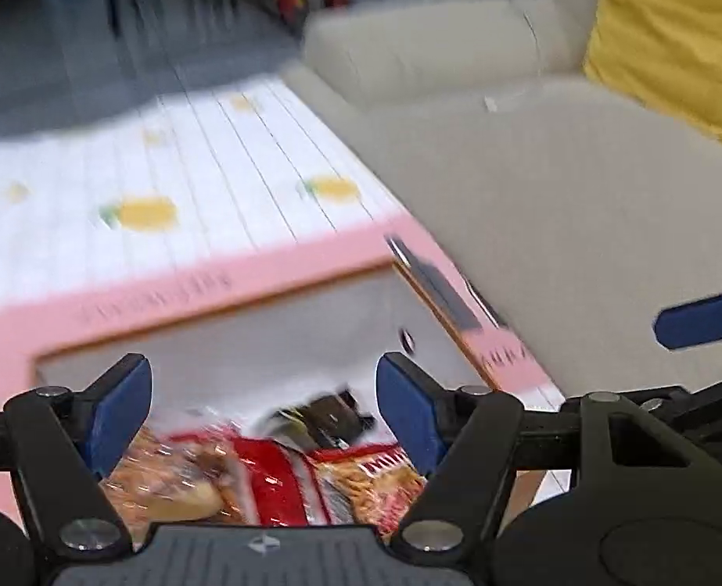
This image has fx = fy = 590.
Operator: what is distance of the spot at (443, 269) to the camera
Robot: 61 cm
Operator: what is distance of the spot at (491, 66) to the camera
Robot: 103 cm
Operator: what is distance of the spot at (314, 58) to the camera
Robot: 109 cm
Operator: what is distance of the spot at (298, 94) to the camera
Robot: 101 cm
Operator: what is distance of the spot at (550, 79) to the camera
Robot: 101 cm
